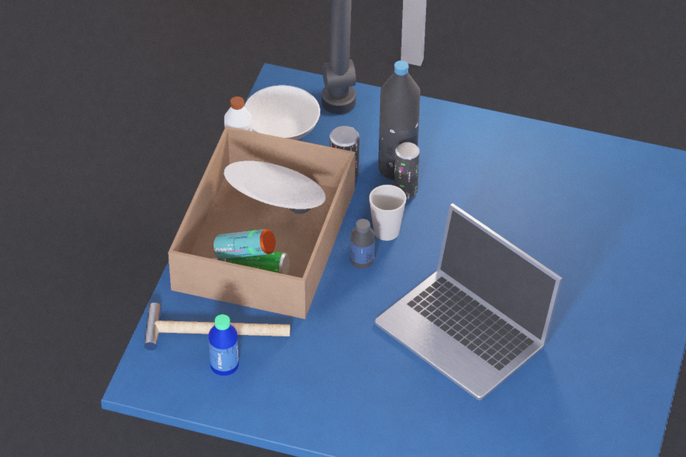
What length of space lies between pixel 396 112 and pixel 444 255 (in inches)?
13.42

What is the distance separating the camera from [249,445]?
5.06 metres

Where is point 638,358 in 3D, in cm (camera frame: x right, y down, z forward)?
(61.9, 27.2, 442.4)

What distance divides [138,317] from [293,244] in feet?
2.73

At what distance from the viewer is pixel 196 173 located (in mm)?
5690

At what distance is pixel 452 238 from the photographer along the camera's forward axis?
14.744ft

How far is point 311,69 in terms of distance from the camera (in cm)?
598.0

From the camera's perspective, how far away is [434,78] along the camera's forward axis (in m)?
5.96

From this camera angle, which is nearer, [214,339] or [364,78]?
[214,339]

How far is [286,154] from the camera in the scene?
4723 mm

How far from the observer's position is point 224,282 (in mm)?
4476

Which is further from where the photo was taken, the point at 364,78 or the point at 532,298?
the point at 364,78

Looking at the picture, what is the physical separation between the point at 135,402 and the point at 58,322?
1.04 meters

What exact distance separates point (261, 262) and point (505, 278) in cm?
52.0

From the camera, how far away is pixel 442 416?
431.2 centimetres

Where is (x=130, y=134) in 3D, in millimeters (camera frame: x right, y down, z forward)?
(-583, -258, 5792)

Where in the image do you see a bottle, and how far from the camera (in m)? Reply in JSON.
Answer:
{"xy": [223, 347], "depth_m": 4.315}
